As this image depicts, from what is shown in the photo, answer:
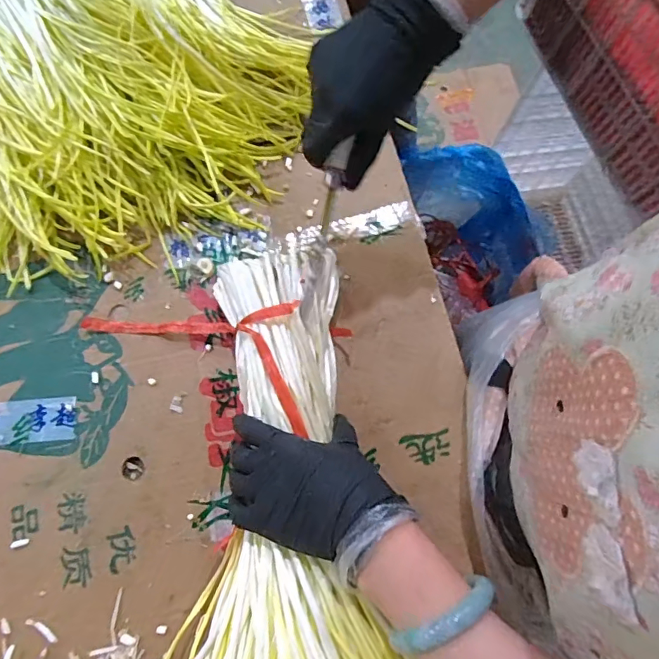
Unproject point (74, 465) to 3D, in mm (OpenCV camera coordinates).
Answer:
(-230, 122, 409)

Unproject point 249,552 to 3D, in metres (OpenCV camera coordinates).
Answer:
(-0.063, 0.169, 0.360)

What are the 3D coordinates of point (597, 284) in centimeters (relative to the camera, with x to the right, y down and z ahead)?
(13.7, -2.4, 26.1)

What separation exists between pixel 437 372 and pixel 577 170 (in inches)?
48.03

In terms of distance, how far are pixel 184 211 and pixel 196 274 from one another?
72 millimetres

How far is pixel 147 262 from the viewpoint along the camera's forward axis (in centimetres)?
46.9

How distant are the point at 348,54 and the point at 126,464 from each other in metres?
0.38

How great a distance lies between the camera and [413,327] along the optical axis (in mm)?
460

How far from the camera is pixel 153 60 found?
45.5cm

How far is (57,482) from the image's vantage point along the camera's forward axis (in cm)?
40.4

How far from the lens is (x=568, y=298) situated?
0.28 metres

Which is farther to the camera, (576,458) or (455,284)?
(455,284)

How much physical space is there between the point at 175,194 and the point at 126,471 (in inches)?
10.55

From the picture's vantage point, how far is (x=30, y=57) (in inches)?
18.38

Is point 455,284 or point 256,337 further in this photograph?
point 455,284

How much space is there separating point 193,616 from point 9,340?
0.30 meters

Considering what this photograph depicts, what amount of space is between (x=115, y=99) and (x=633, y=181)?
2.497ft

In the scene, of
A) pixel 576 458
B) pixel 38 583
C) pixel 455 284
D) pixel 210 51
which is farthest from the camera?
pixel 455 284

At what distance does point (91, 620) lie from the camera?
37.6 centimetres

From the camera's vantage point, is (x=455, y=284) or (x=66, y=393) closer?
(x=66, y=393)

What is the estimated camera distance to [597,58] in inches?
31.31

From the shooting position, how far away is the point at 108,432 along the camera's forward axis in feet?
1.37

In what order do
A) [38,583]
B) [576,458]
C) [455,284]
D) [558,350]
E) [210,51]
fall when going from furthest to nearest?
[455,284] > [210,51] > [38,583] > [558,350] > [576,458]
